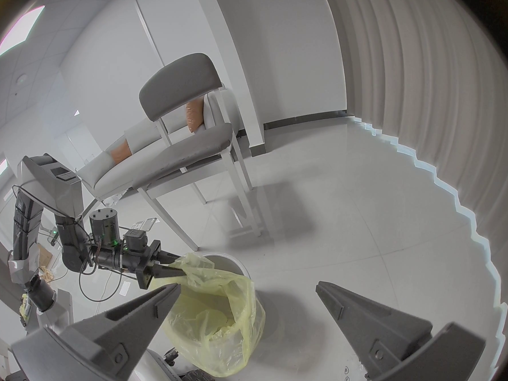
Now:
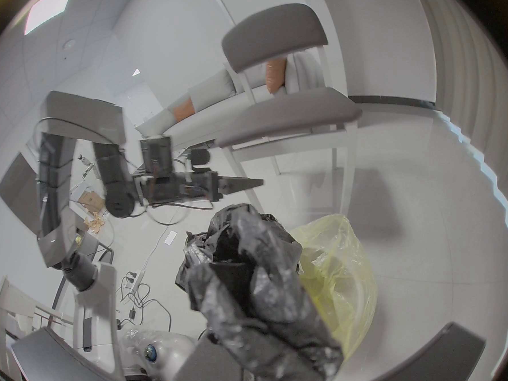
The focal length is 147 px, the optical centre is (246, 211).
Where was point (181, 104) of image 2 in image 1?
[119, 146]
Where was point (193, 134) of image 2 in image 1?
[129, 176]
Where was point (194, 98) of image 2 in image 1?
[130, 141]
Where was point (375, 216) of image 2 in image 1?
[286, 220]
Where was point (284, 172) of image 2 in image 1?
[210, 201]
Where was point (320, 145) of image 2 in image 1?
[207, 174]
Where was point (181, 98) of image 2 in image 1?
[118, 141]
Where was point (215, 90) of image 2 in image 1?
[148, 132]
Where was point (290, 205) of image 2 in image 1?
[214, 228]
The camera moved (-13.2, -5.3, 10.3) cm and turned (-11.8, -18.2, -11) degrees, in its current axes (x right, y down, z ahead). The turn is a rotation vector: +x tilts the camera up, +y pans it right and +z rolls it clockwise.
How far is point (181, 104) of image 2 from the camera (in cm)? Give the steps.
In image 1: (119, 146)
Lens distortion: too large to triangulate
Depth by eye: about 185.1 cm
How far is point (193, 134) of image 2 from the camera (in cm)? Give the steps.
In image 1: (129, 176)
Lens distortion: too large to triangulate
Depth by eye: about 155.8 cm
